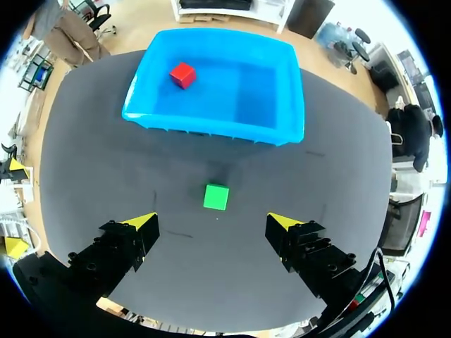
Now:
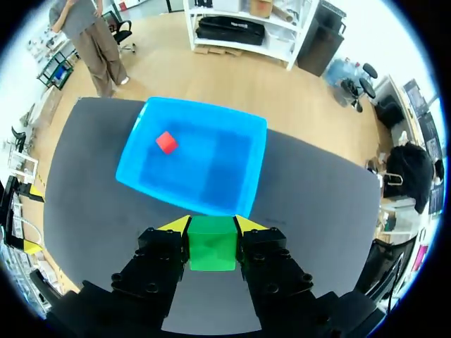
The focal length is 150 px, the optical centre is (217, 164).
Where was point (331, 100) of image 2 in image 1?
[325, 61]
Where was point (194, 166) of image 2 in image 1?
[218, 97]
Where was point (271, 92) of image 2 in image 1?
hidden
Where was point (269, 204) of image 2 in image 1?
[305, 135]
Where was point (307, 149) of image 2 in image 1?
[326, 85]
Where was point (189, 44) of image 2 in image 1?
[173, 16]
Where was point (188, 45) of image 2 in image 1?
[172, 17]
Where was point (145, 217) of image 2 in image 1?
[162, 170]
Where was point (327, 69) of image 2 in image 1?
[318, 32]
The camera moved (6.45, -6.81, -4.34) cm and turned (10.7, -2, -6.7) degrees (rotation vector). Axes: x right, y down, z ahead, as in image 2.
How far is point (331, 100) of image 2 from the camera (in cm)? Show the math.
In image 1: (325, 61)
Lens distortion: too large to triangulate
Depth by eye ≈ 116.9 cm
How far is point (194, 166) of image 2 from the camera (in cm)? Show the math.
In image 1: (218, 97)
Lens distortion: too large to triangulate
Depth by eye ≈ 28.7 cm
